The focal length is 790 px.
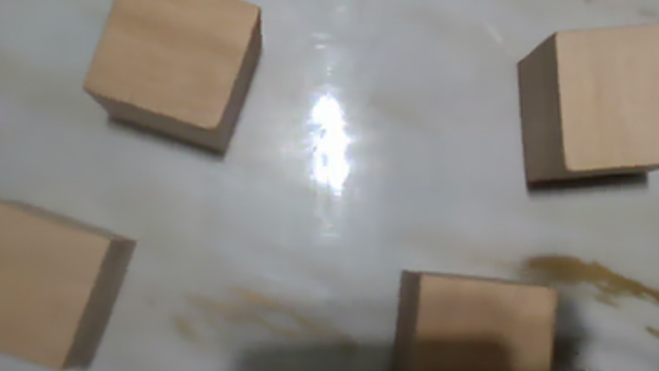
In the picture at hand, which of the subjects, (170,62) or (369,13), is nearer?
(170,62)

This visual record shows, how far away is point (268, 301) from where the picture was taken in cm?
32.1

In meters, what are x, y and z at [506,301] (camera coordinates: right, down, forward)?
(0.061, 0.040, 0.277)

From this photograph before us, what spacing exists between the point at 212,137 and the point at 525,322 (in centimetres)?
13.0

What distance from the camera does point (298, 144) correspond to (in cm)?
32.6

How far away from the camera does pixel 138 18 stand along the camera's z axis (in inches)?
10.94

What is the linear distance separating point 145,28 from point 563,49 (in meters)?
0.148

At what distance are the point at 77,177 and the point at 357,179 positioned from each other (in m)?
0.115

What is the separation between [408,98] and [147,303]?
0.447 feet

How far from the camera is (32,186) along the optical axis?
31.9 centimetres

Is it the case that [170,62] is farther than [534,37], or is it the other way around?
[534,37]

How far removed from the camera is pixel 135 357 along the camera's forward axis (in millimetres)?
316

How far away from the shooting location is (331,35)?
33.1 centimetres

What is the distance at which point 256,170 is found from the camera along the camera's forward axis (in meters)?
0.325

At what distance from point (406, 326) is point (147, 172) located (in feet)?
0.399

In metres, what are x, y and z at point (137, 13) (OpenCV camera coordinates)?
(-0.068, -0.061, 0.278)

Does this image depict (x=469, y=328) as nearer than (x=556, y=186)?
Yes

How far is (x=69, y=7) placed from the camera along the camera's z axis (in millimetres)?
326

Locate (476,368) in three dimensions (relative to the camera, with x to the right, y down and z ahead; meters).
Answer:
(0.051, 0.063, 0.275)

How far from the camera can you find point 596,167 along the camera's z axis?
28.4 centimetres

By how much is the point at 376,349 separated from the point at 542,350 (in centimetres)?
7.2
